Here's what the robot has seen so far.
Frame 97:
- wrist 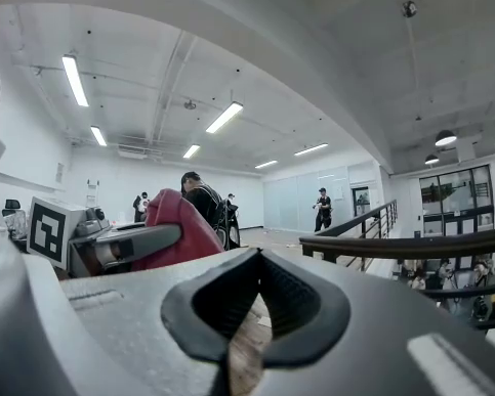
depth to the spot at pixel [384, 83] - 6.5 feet
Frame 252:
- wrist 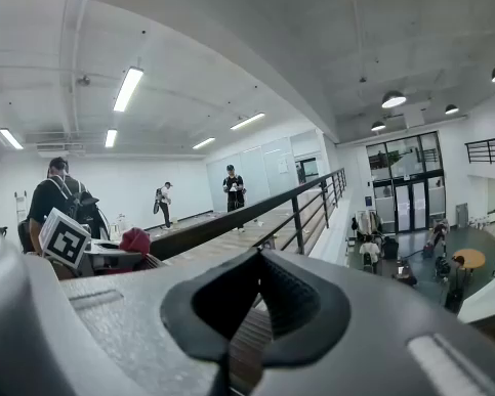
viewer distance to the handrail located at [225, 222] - 2.4 feet
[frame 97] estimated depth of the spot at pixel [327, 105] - 4.0 feet
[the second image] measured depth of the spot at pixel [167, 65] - 6.9 feet
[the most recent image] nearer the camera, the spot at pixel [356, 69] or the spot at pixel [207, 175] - the spot at pixel [356, 69]
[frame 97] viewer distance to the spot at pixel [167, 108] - 9.6 feet
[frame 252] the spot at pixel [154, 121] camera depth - 13.9 feet
